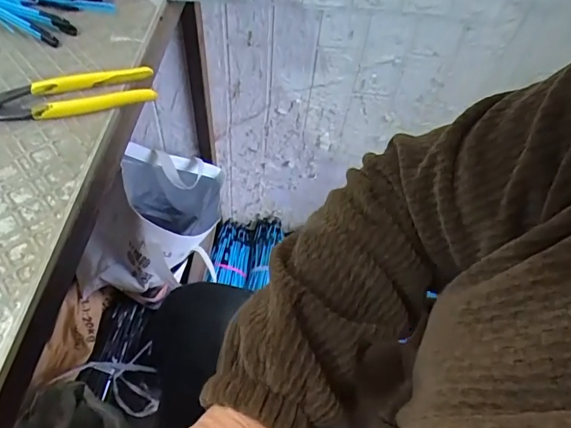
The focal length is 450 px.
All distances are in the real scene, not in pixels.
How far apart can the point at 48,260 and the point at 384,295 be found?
22.8cm

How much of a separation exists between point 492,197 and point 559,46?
2.257 feet

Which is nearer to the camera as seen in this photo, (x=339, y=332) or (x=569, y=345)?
(x=569, y=345)

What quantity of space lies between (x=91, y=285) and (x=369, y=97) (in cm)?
65.5

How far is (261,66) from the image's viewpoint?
87.6 centimetres

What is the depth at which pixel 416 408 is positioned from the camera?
23.3 cm

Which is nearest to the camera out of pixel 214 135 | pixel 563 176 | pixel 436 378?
pixel 563 176

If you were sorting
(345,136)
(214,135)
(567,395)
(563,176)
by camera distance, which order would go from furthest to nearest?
(214,135) > (345,136) > (563,176) > (567,395)

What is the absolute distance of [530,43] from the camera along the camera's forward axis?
73.9 cm

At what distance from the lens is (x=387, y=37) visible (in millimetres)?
747

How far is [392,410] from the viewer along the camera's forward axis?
0.339 metres

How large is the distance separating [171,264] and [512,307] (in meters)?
0.715

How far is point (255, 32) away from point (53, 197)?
2.044 ft

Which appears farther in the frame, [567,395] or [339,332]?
[339,332]

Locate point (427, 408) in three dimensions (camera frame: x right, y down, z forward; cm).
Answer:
(6.7, 9.2, 22.1)

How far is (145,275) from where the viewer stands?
2.774ft

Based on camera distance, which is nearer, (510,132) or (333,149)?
(510,132)

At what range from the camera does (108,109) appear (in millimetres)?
394

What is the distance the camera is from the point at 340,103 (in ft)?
2.804

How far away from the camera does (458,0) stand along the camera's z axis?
0.600m

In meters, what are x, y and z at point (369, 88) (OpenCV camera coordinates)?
(0.154, -0.230, 0.824)

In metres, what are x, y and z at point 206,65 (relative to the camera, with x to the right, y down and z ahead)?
(-0.161, -0.303, 0.898)

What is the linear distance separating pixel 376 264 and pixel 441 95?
2.098ft
